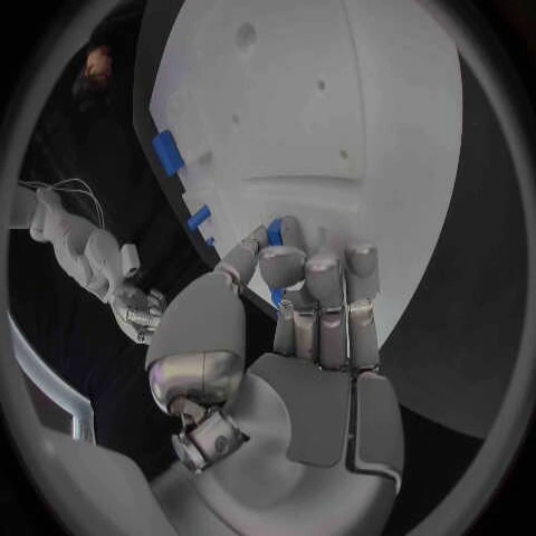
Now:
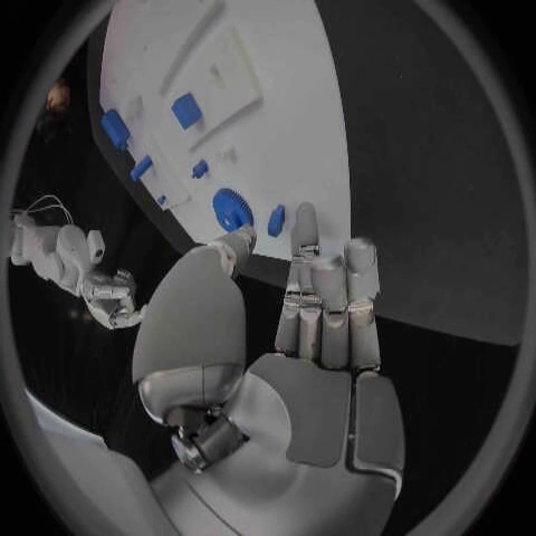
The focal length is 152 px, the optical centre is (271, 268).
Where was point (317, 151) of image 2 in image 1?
[377, 313]
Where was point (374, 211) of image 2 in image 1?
[398, 349]
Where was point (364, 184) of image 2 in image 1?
[398, 337]
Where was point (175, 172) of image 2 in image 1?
[234, 235]
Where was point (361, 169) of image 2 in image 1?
[400, 330]
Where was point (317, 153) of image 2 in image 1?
[376, 314]
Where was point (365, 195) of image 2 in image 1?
[396, 341]
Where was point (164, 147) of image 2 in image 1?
[228, 211]
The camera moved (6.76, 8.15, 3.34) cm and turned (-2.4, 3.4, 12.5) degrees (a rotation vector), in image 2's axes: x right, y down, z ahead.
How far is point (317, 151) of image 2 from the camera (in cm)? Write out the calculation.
In image 1: (377, 313)
Lens distortion: too large to triangulate
Depth by eye: about 10.3 cm
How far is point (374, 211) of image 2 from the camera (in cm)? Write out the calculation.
In image 1: (398, 349)
Lens distortion: too large to triangulate
Depth by eye: about 11.7 cm
